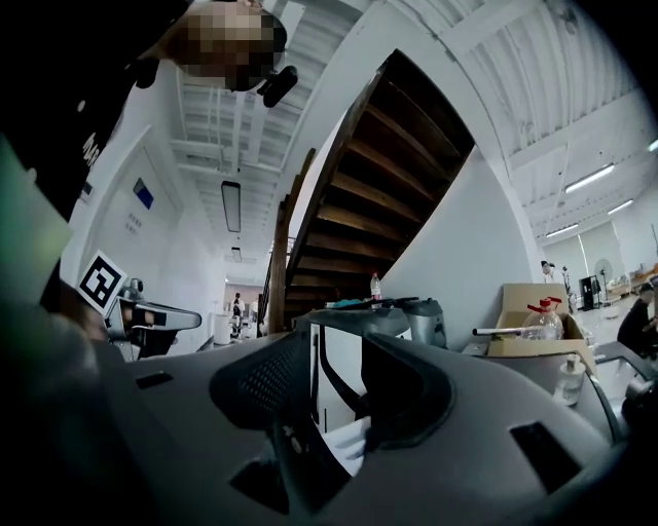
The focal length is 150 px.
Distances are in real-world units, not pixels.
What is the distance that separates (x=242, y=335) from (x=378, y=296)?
4.742m

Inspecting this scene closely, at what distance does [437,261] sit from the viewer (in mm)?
1427

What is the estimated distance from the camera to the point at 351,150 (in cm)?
91.9

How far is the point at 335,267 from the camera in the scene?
1686 mm

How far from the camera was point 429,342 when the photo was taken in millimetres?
962

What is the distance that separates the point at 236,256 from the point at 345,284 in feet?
11.661

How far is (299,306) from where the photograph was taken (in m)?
1.993

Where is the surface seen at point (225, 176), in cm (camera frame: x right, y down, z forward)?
(-107.3, -85.8, 132.6)

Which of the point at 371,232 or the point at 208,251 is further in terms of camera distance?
the point at 208,251

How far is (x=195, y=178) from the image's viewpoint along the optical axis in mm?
1503

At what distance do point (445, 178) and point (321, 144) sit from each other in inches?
49.77

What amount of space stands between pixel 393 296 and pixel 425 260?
0.596m

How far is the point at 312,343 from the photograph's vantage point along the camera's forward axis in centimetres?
75.4

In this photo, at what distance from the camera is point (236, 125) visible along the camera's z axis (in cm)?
82.6

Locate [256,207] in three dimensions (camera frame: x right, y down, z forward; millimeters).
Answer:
(-1157, -827, 2281)

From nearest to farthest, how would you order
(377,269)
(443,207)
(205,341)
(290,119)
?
(290,119) < (443,207) < (377,269) < (205,341)

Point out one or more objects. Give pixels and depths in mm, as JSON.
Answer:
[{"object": "white-and-black appliance", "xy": [334, 386], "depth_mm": 579}]

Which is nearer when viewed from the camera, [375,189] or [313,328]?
[313,328]
